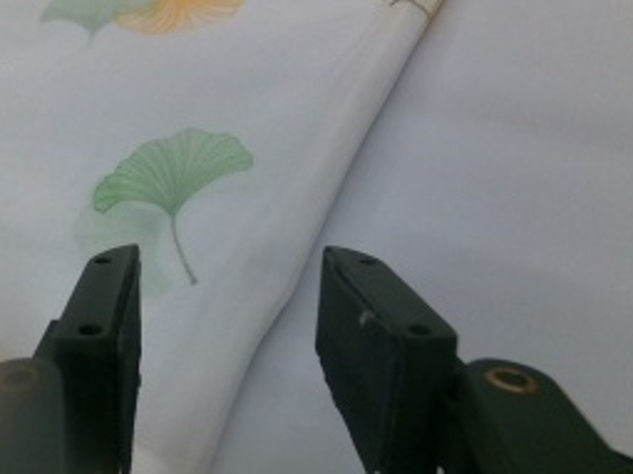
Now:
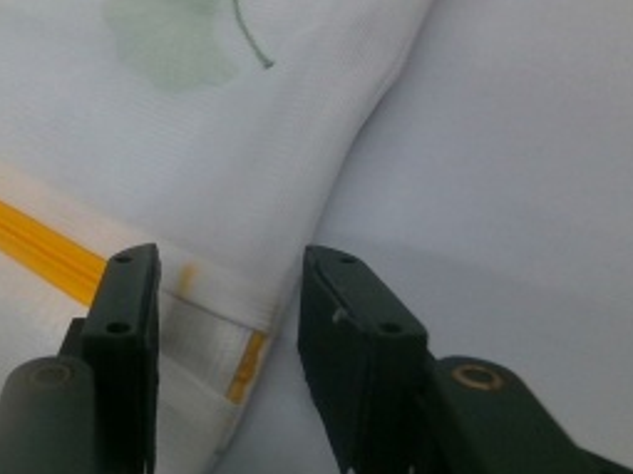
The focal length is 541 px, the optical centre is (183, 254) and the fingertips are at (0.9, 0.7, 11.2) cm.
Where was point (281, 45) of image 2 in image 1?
[204, 266]
